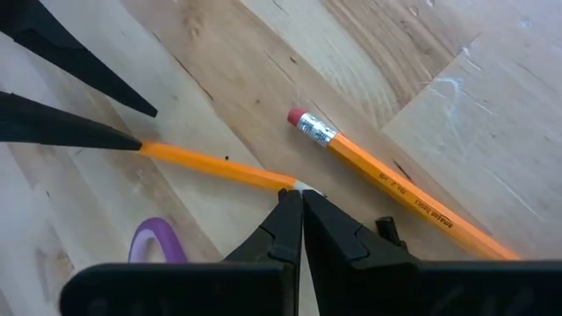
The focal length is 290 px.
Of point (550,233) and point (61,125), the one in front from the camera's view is point (550,233).
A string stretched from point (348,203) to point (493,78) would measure 63 mm.
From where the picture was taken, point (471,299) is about 36 mm away.
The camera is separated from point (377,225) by 104 mm.
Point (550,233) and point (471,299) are 76 mm apart.
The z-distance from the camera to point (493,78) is 91 mm.
